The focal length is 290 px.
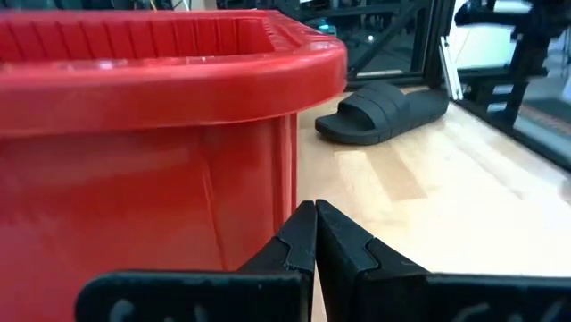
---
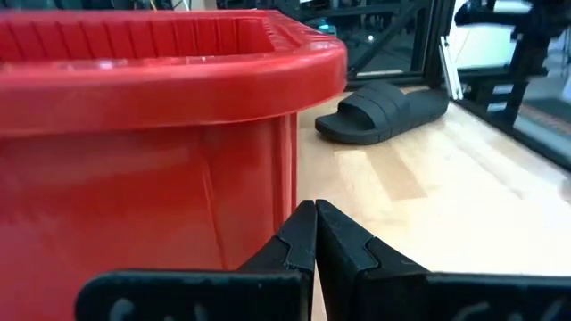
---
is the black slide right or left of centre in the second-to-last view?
Right

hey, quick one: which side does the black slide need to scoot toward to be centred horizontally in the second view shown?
Left

